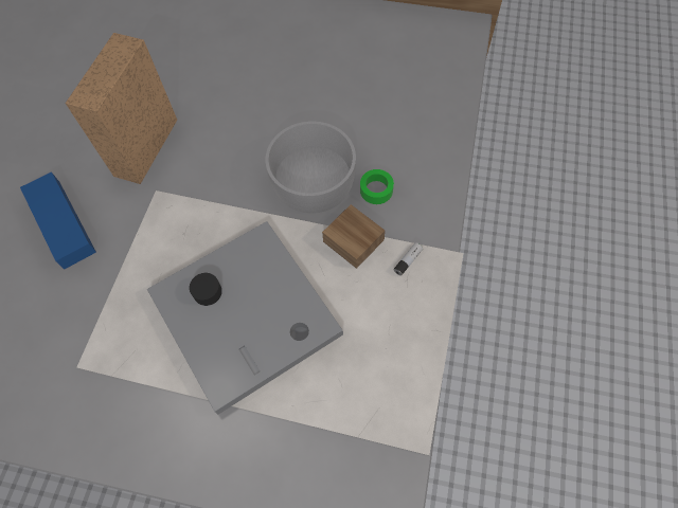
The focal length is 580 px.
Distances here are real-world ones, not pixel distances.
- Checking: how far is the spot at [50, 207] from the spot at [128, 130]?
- 160 mm
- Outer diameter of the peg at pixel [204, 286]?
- 38 mm
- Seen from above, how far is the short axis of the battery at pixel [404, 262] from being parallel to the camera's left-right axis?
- 41°
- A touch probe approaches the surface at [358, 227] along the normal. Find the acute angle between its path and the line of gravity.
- 0°
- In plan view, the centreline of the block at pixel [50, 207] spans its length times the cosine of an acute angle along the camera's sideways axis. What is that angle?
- 57°
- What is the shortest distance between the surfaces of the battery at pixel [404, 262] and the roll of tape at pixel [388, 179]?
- 81 mm
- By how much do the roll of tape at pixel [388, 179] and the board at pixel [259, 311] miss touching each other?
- 139 mm
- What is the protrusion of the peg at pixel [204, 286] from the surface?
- 20 mm
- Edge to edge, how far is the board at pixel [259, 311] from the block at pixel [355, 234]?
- 52 mm
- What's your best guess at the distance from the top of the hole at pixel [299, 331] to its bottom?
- 18 mm
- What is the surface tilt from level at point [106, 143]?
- 90°
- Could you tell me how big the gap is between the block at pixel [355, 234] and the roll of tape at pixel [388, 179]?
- 33 mm
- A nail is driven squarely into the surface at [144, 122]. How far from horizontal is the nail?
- 0°
